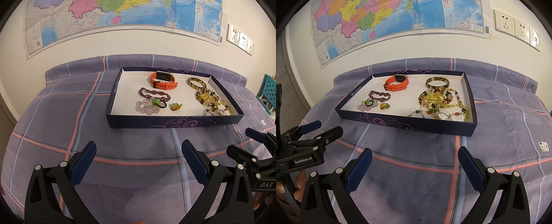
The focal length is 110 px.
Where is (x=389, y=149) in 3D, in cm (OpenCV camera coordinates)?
(-3.8, 4.5, 15.3)

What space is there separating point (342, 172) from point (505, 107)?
0.287 meters

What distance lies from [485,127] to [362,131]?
0.225 m

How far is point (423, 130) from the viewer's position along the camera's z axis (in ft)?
0.531

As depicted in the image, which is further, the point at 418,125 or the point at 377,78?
the point at 377,78

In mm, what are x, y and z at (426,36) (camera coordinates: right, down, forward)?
(40, -279, 276)

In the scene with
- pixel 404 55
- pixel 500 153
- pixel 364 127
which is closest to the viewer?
pixel 500 153

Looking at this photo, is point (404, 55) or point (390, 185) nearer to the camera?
point (390, 185)

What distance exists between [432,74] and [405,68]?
0.438 ft

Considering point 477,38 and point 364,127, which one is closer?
point 364,127

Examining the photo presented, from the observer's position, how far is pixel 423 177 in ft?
0.384

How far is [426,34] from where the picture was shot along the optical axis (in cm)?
26.9

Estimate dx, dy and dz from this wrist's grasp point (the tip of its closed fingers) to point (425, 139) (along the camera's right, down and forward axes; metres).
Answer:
(0.015, -0.005, 0.026)

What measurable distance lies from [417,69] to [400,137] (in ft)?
0.914

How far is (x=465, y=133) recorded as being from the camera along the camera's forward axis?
0.142 meters

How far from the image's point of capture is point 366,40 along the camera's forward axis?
1.042ft

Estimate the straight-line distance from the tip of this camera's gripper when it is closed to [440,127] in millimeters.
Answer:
47

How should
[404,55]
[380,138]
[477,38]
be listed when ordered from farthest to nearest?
[404,55] → [477,38] → [380,138]

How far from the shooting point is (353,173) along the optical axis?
0.065 metres

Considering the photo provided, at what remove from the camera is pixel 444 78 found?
10.28 inches

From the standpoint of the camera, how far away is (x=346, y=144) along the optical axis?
16.7cm

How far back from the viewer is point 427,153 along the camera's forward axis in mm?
140

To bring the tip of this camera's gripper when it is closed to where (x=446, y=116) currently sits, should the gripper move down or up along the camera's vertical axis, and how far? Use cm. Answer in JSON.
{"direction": "up", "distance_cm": 4.1}

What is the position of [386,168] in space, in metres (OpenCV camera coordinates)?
(-0.039, 0.068, 0.131)

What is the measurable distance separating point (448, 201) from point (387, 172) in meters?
0.086

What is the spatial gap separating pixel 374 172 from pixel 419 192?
6.8cm

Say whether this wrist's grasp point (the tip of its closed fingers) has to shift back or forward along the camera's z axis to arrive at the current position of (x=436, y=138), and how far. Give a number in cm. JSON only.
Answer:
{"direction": "forward", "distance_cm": 2.5}
